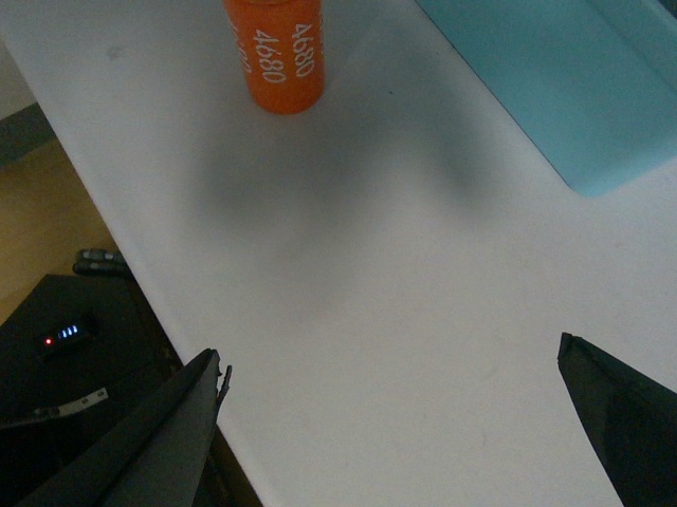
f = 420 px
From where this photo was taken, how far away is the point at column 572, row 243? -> Close to 0.238 meters.
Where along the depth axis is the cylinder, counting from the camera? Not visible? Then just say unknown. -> The camera is 0.192 meters from the cylinder.
